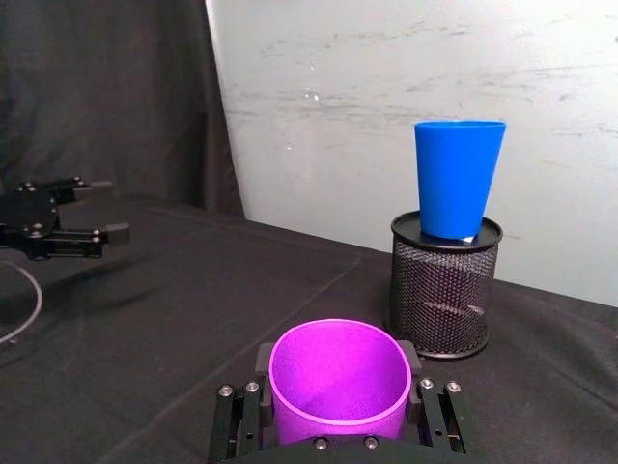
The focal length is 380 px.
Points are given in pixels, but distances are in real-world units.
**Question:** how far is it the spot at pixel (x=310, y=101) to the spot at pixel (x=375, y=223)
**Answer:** 302 millimeters.

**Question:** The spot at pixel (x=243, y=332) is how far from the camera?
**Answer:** 346 millimeters.

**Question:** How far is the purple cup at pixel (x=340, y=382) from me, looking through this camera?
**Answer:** 170 millimeters.

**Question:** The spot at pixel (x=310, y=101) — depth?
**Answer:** 829 millimeters.

